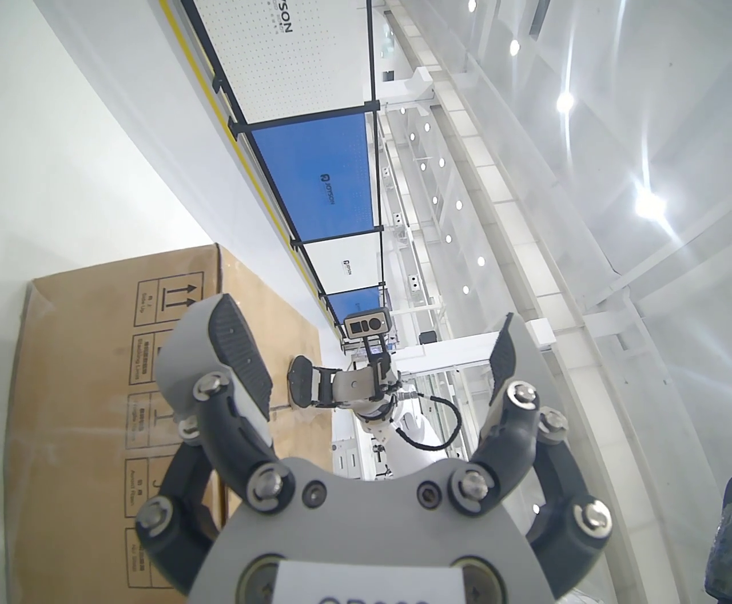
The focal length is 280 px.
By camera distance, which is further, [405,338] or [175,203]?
[405,338]

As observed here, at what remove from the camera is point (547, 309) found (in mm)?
4758

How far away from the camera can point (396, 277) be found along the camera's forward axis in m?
7.141

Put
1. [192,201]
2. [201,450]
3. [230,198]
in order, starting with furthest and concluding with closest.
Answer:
[230,198], [192,201], [201,450]

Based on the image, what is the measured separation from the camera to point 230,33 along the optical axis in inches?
64.19

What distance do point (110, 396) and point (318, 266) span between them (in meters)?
3.990

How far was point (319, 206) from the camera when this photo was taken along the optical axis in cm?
304.7

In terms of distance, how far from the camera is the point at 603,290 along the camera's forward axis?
425.1 centimetres

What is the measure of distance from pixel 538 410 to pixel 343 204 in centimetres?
321.1

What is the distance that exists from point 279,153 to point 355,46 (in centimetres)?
105.2

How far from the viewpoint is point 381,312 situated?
402mm

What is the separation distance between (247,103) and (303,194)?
966 mm

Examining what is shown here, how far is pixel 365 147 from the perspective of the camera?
246.2cm

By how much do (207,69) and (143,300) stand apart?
2.546 m

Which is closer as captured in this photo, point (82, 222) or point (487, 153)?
point (82, 222)

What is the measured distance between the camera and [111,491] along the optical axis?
0.518 ft

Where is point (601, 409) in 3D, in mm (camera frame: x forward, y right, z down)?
(4039, 3573, 1667)

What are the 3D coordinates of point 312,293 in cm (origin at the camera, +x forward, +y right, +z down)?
(445.7, -94.2, -15.7)

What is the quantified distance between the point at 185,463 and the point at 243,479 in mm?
23

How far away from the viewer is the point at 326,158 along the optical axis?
253.5 centimetres

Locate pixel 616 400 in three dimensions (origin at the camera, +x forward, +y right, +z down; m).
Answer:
(4.033, 3.823, 1.524)

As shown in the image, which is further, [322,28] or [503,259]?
[503,259]

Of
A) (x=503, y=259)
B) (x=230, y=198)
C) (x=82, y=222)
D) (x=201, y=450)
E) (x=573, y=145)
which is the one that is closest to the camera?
(x=201, y=450)
